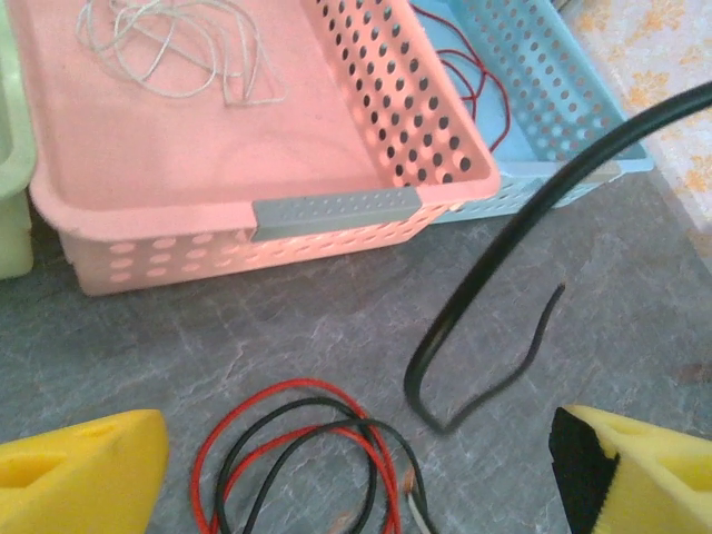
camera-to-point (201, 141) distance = 25.7 centimetres
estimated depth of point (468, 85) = 41.9 centimetres
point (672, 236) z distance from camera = 50.4 centimetres
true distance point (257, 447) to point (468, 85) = 37.4 centimetres
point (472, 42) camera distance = 46.8 centimetres
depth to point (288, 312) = 24.0 centimetres
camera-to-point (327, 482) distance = 21.1 centimetres
